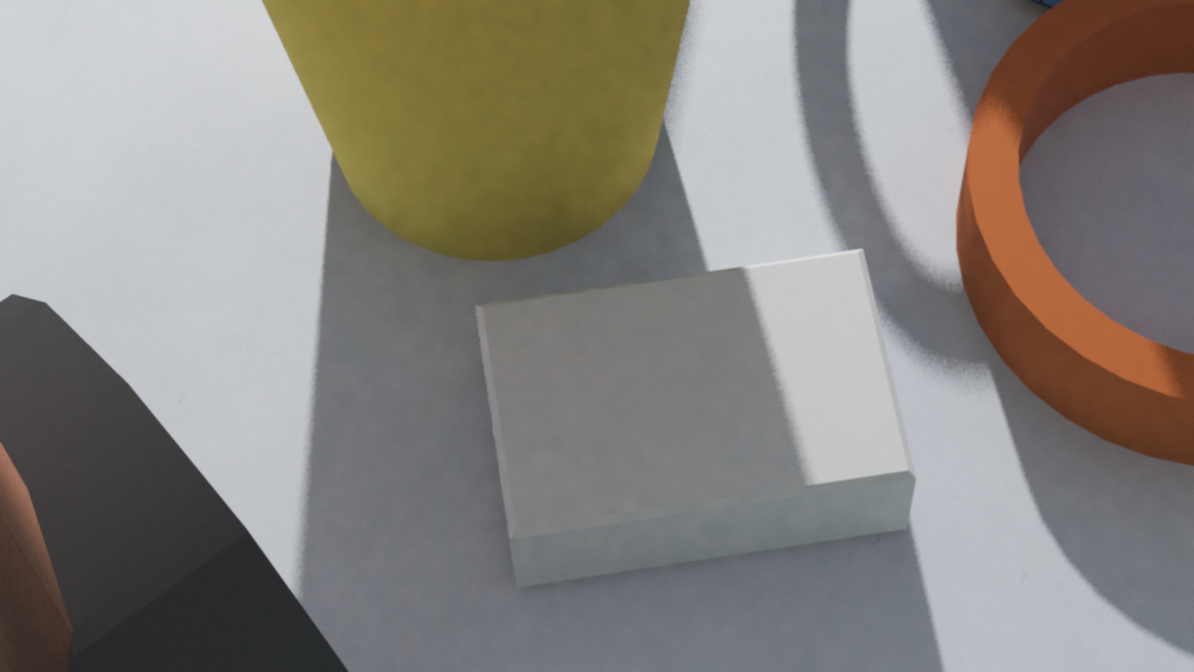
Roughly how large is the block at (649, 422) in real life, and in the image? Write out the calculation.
True span ≈ 7.0 cm
Opposite edges: (495, 446), (894, 386)
Span in the image = sqrt((894 - 495)^2 + (446 - 386)^2) = 403 px
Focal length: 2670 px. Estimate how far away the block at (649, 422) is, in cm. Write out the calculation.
Depth = focal length * true span / span in the image = 2670 * 7.0 / 403 = 46.4 cm
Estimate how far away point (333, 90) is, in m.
0.454
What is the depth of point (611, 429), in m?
0.460
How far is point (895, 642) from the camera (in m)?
0.465
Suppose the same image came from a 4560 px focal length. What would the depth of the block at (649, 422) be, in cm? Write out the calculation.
Depth = focal length * true span / span in the image = 4560 * 7.0 / 403 = 79.2 cm
